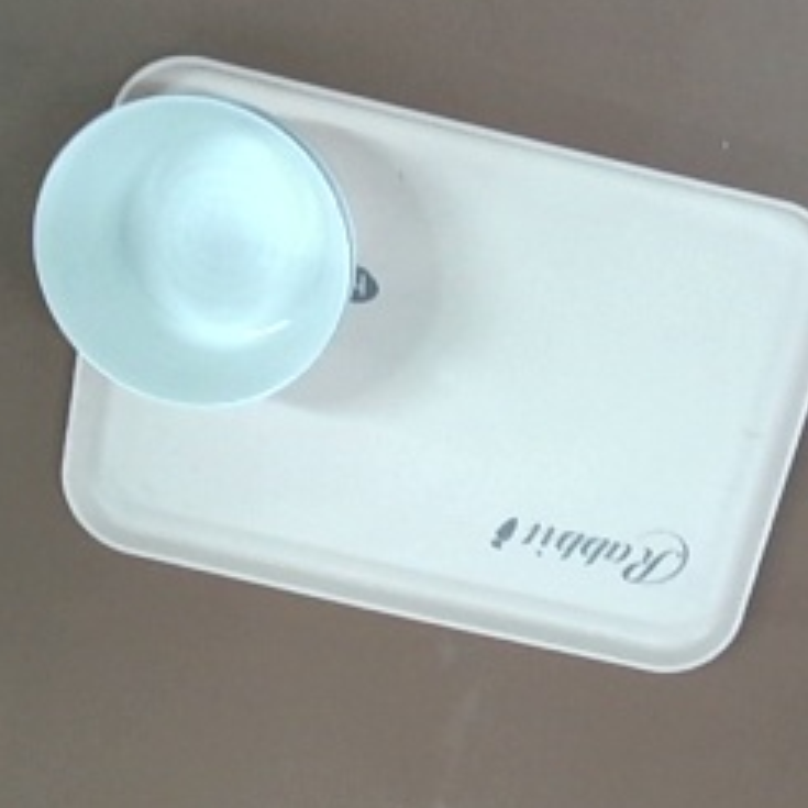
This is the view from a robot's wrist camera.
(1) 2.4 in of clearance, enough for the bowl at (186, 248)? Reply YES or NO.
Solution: NO
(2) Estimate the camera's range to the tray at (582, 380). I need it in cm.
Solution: About 55.3 cm.
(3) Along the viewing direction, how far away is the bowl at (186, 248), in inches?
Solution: Estimated at 20.4 in.
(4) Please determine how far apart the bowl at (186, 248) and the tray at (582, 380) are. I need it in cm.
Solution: Around 17.3 cm, point to point.
